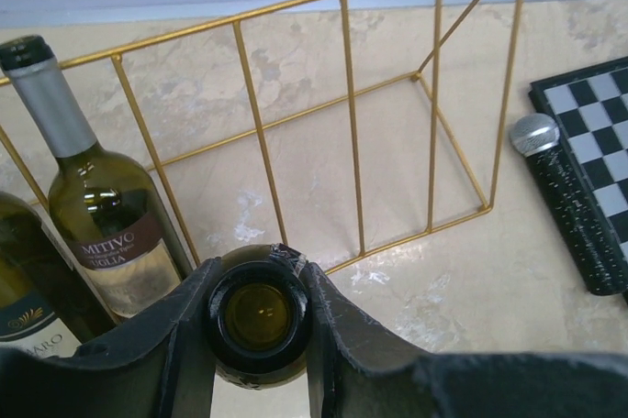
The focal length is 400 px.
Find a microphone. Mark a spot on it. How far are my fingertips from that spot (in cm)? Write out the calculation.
Where the fingertips would meet: pixel (262, 267), depth ≈ 14.8 cm
Microphone: pixel (535, 134), depth ≈ 47.3 cm
Forward = object depth − fingertip depth = 47.3 − 14.8 = 32.5 cm
Right of the fingertips ≈ 31.3 cm
Down from the fingertips ≈ -10.7 cm
Distance = √(forward² + right² + down²) = √(32.5² + 31.3² + (-10.7)²) = 46.4 cm
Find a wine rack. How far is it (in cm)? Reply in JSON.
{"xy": [113, 54], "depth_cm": 25.4}
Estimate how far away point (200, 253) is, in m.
0.437
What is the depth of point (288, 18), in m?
0.521
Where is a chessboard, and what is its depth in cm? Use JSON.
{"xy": [602, 100], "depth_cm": 52.4}
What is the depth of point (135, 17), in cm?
50.1
